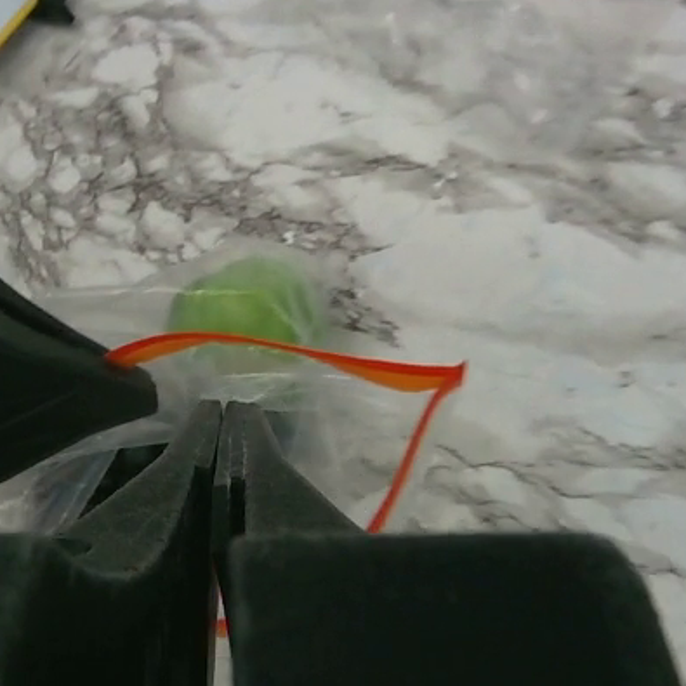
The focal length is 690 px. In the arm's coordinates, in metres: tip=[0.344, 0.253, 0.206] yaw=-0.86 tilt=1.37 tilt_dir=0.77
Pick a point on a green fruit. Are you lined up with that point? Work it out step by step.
Green fruit: pixel (259, 297)
Where the gripper would land if lowered vertically: (362, 550)
Gap right in the picture: about -0.027 m
Gap up in the picture: about 0.101 m
Picture right, in the arm's axes = (cos(yaw), sin(yaw)) = (cos(-0.86), sin(-0.86)) = (0.652, -0.758)
Picture up, in the arm's axes = (-sin(yaw), cos(yaw)) = (0.758, 0.652)
Move = gap right * picture right + gap up * picture up = -0.027 * (0.652, -0.758) + 0.101 * (0.758, 0.652) = (0.059, 0.086) m
Goal = tip + move = (0.344, 0.253) + (0.059, 0.086) = (0.403, 0.339) m
Distance to move = sqrt(0.059^2 + 0.086^2) = 0.104 m
Lined up (within 0.02 m)? 0.104 >= 0.02, so no
